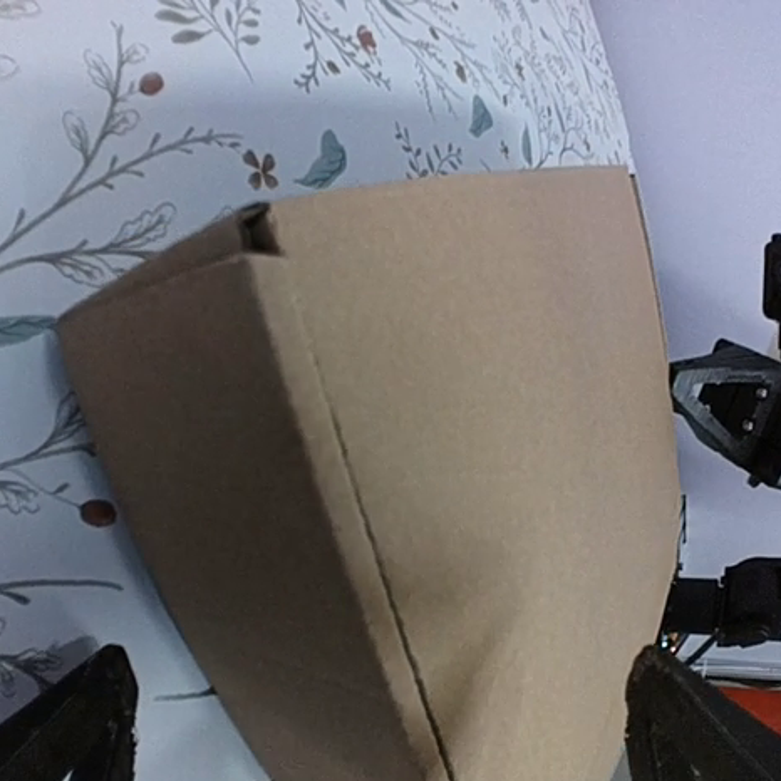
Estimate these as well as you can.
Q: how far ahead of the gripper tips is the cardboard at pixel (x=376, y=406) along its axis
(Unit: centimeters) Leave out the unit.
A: 0.8
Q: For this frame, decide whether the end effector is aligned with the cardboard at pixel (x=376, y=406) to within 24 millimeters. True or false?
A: false
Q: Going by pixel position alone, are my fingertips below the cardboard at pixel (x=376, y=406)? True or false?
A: true
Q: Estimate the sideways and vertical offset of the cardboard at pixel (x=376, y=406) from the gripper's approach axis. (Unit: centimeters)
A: left: 0.1, then up: 5.3
